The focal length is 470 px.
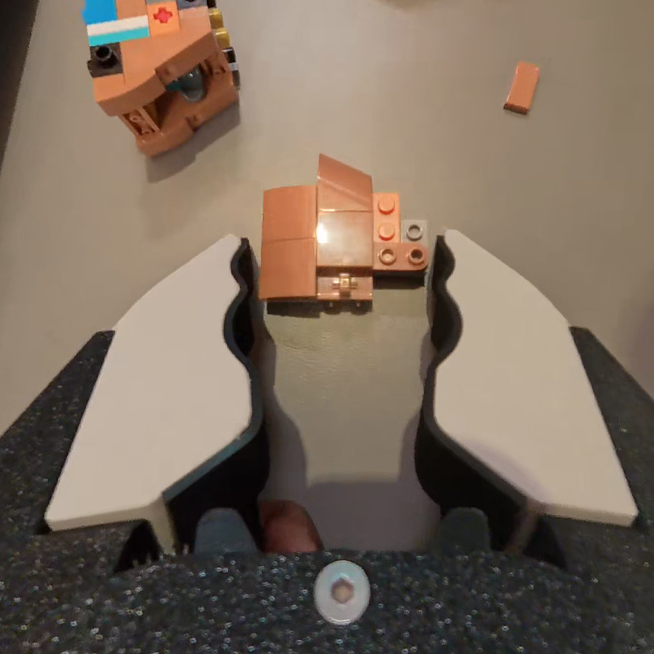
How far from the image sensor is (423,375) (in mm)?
140

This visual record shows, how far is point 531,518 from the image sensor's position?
64 millimetres

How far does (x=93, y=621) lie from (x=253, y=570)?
0.02 metres

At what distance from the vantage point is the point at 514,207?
14.3 centimetres

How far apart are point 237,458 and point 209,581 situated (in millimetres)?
20

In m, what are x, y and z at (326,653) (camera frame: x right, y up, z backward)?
(0.000, -0.031, -0.050)

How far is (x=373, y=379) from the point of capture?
0.14 meters

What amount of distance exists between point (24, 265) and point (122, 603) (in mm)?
127

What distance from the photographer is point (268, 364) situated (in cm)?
14.2

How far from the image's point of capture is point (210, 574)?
0.182 feet

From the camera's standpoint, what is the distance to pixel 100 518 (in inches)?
2.59

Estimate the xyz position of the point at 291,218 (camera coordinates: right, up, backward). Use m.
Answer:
(-0.010, 0.031, -0.131)

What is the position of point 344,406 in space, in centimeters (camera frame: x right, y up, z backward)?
(0.6, -2.2, -14.0)

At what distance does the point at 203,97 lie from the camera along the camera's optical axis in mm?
139

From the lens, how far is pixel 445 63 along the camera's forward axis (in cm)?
14.8
